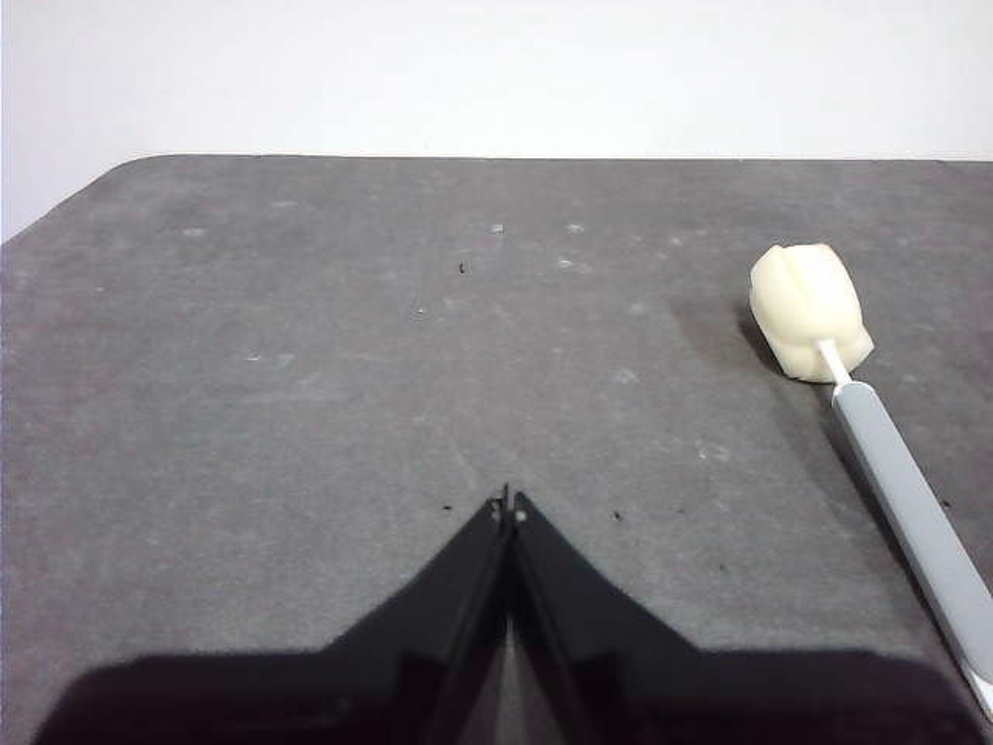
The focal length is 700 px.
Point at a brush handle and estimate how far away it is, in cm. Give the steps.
Position in the image: (947, 573)
Edges: (907, 556), (955, 533)
Size in pixels = √((955 − 907)² + (556 − 533)²) = 53 px
Real size ≈ 2.0 cm
Depth = focal length × real size ÷ size in pixels = 700 × 2.0 ÷ 53 = 26.4 cm
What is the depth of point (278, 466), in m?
0.317
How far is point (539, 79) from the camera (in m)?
0.684
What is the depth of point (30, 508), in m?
0.292
